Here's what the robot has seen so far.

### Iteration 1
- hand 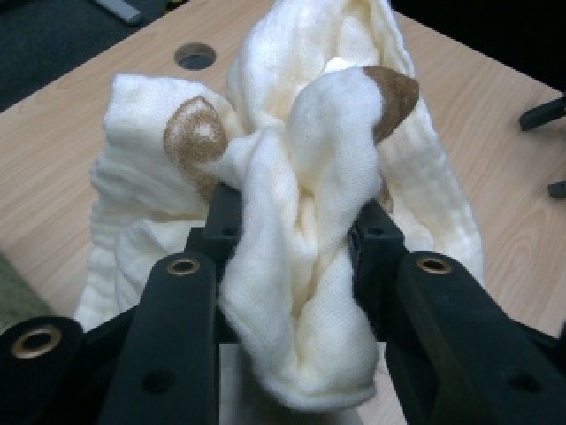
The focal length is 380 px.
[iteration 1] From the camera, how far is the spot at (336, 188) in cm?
8.9 centimeters

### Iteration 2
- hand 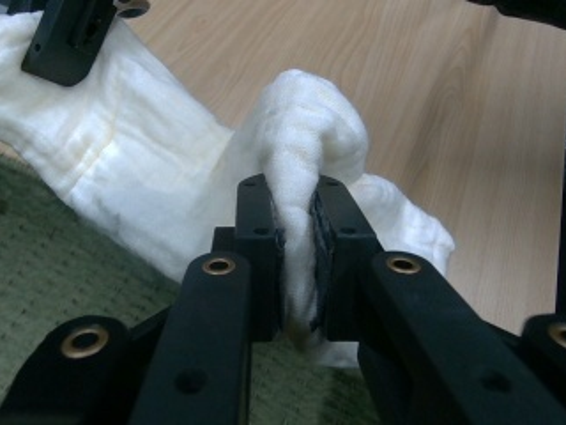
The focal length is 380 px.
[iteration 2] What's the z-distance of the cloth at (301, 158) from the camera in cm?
11.5 centimeters
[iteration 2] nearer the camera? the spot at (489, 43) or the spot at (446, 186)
the spot at (446, 186)
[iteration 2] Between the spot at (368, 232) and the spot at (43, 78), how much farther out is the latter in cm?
6.4 centimeters
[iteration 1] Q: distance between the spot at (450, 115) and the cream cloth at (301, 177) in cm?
40.8 centimeters
